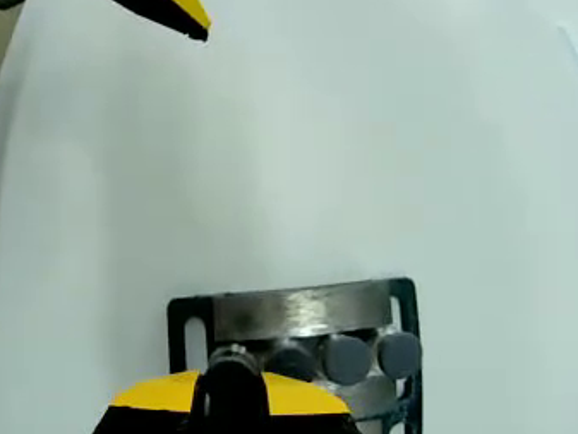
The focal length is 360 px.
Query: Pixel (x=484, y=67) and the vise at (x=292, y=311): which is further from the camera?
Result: Pixel (x=484, y=67) is deeper.
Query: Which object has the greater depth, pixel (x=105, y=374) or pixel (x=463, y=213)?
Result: Pixel (x=463, y=213), I'd say.
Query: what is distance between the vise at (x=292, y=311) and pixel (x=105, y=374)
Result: ~5 in
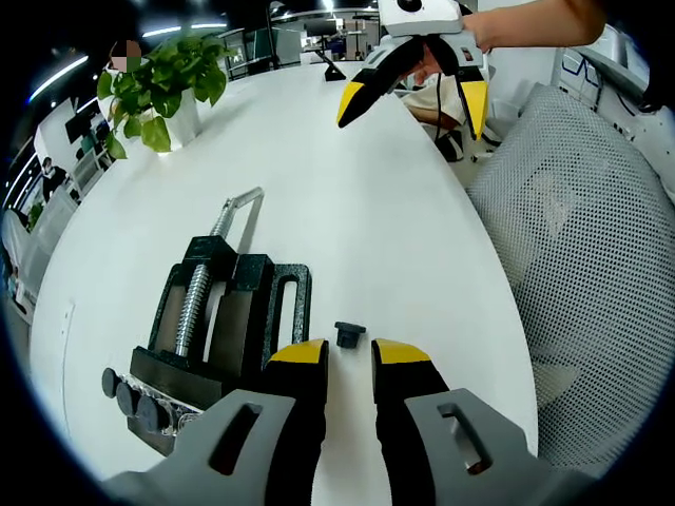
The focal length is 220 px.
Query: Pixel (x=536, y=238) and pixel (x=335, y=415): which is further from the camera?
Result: Pixel (x=536, y=238) is deeper.
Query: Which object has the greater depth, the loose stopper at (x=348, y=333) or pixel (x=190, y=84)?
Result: Pixel (x=190, y=84), I'd say.
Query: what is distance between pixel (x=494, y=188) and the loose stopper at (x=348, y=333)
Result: ~8 in
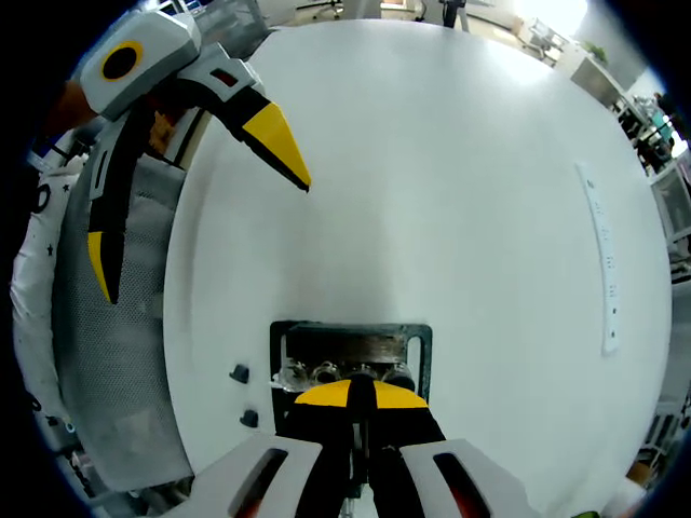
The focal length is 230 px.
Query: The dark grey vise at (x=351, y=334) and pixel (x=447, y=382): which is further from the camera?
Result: Pixel (x=447, y=382) is deeper.
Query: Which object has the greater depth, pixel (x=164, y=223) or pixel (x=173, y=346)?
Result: Pixel (x=164, y=223), I'd say.
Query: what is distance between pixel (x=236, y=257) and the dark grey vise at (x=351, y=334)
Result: ~6 in
